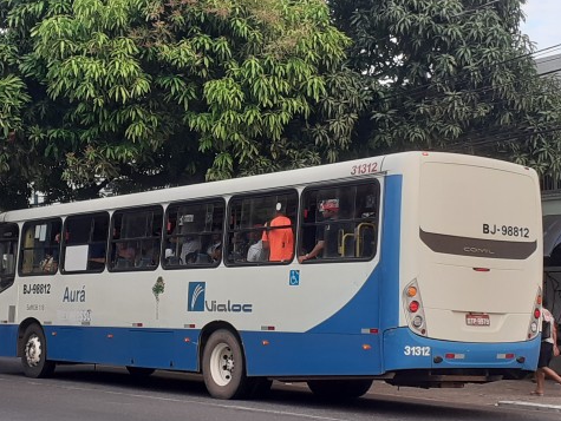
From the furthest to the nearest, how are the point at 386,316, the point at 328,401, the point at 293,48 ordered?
1. the point at 293,48
2. the point at 328,401
3. the point at 386,316

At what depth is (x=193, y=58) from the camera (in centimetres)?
1586

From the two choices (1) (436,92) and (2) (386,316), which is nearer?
(2) (386,316)

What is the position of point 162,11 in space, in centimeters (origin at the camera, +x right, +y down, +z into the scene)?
(-198, -335, 1590)

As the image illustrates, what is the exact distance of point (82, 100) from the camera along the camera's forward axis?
16244mm

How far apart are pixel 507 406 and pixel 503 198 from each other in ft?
12.3

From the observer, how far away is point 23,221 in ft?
57.8

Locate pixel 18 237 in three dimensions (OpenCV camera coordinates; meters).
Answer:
(-4.95, 0.51, 17.72)

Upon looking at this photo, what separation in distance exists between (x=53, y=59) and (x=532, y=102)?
874 cm

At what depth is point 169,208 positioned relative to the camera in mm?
14551

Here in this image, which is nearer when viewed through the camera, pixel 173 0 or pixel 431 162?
pixel 431 162

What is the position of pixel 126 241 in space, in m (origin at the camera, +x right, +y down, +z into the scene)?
(-2.49, 0.50, 15.26)

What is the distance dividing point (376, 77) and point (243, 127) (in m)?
3.47

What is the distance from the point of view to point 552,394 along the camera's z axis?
1573cm

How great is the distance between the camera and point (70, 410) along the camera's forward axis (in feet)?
38.5

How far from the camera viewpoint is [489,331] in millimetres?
11706

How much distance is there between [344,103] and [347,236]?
5683 millimetres

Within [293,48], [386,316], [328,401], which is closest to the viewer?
[386,316]

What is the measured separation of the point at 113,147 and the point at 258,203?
14.4 feet

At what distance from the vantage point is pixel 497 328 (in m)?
11.8

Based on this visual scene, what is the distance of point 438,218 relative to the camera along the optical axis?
11429mm

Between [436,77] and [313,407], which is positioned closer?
[313,407]

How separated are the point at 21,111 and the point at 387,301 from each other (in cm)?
866
